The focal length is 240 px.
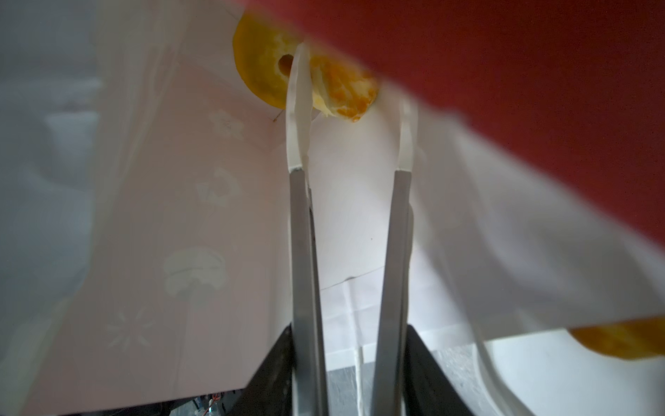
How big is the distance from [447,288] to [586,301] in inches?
2.69

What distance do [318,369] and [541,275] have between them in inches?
5.06

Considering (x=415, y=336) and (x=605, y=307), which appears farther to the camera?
(x=605, y=307)

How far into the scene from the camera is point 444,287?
161 mm

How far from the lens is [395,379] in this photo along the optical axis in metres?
0.074

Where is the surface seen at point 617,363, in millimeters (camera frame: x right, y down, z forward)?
(135, 70, 105)

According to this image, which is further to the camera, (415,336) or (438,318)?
(438,318)

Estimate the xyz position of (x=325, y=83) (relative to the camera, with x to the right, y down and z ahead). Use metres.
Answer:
(-0.004, -0.078, 0.156)

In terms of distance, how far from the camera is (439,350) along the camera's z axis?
16.3 centimetres

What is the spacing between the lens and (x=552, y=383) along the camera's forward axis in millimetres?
121

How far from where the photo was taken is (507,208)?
0.445 ft

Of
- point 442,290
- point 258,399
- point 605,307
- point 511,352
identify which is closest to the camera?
point 258,399

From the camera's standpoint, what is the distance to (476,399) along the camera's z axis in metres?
0.147

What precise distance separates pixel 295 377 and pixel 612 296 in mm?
149

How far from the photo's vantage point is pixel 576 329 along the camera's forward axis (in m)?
0.101

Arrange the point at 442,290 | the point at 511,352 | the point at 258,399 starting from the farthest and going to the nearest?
the point at 442,290
the point at 511,352
the point at 258,399

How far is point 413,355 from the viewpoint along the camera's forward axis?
0.253 ft

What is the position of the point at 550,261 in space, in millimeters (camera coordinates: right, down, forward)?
(118, 27, 122)

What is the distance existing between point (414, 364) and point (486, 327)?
0.318 feet

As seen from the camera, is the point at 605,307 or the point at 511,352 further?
the point at 511,352

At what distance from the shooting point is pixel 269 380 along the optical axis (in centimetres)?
6.9

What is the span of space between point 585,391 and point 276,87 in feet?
0.785

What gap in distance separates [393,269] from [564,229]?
10.3 centimetres
